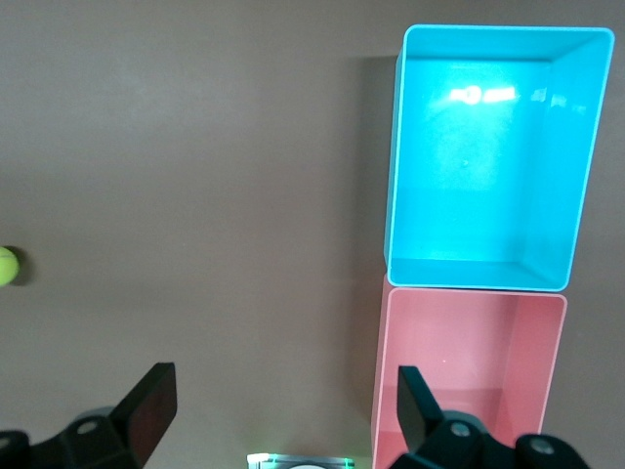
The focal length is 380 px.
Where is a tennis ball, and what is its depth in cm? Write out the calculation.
Pixel: (5, 266)
Edges: (10, 248), (10, 283)
Span in the image = 283 - 248 = 35 px
Physical span: about 5.7 cm
Depth = focal length * physical span / span in the image = 380 * 5.7 / 35 = 61.9 cm
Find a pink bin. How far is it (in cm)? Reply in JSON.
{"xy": [469, 352], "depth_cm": 62.6}
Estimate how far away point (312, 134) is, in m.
0.559
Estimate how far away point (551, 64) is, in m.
0.526
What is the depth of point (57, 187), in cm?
58.9
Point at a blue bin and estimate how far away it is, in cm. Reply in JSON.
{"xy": [488, 165], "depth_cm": 56.3}
